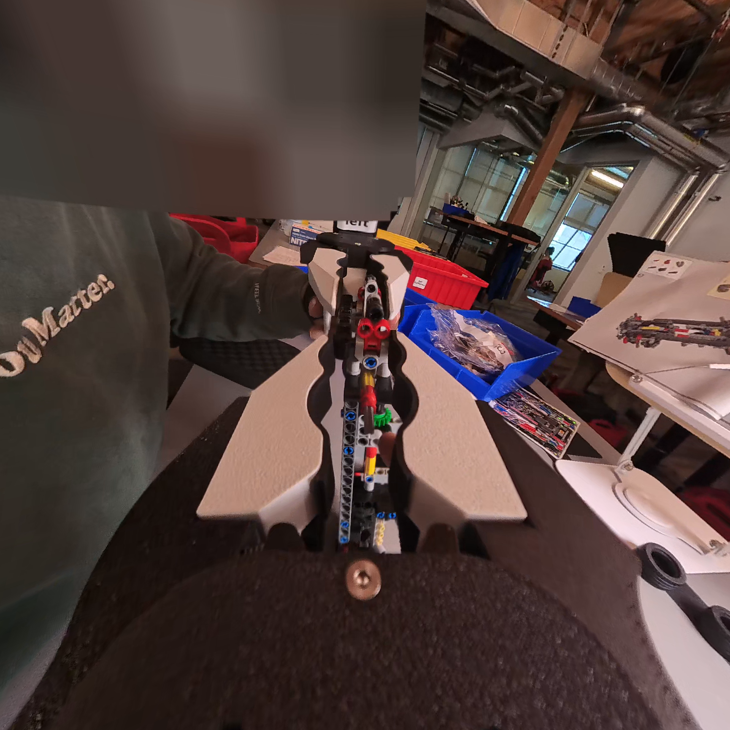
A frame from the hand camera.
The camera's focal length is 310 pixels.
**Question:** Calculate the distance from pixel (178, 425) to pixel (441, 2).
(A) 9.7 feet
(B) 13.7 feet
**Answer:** B

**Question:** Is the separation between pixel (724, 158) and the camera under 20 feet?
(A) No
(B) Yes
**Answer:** B

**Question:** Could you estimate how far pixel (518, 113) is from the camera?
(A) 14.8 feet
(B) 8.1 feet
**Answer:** A

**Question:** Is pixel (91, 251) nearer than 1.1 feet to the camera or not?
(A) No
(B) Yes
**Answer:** B

